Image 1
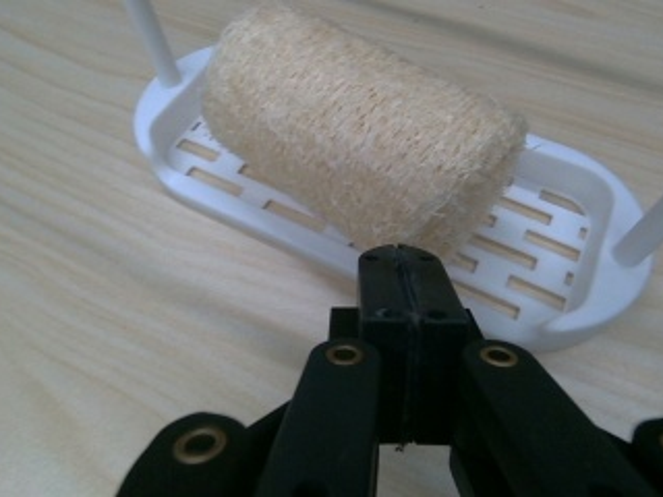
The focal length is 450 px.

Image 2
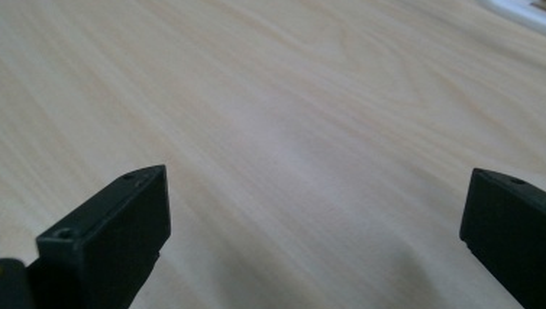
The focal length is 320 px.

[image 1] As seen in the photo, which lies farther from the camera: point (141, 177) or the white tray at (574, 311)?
point (141, 177)
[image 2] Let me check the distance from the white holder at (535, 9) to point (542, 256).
7.1 inches
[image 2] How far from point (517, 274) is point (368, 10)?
6.4 inches
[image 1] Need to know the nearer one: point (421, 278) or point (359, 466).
point (359, 466)
